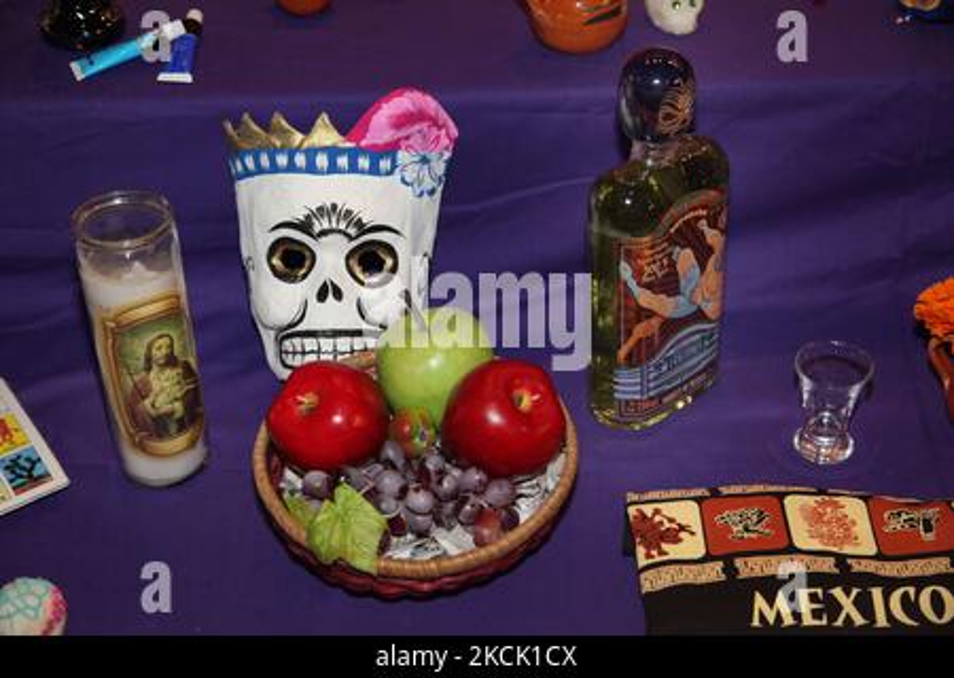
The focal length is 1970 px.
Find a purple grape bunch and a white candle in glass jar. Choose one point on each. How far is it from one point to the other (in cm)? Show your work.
Purple grape bunch: at (435, 494), depth ≈ 120.5 cm
White candle in glass jar: at (143, 337), depth ≈ 123.4 cm
Difference in the image plane ≈ 20.7 cm
Depth difference = 123.4 − 120.5 = 2.9 cm
Straight-line distance = √(difference in the image plane² + depth difference²) = √(20.7² + 2.9²) = 20.9 cm
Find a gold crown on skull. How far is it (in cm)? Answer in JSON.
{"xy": [283, 134], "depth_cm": 128.5}
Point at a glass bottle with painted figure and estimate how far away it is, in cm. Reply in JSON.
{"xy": [658, 253], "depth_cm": 126.4}
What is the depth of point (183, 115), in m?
1.333
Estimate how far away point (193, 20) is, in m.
1.371
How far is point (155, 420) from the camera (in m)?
1.266
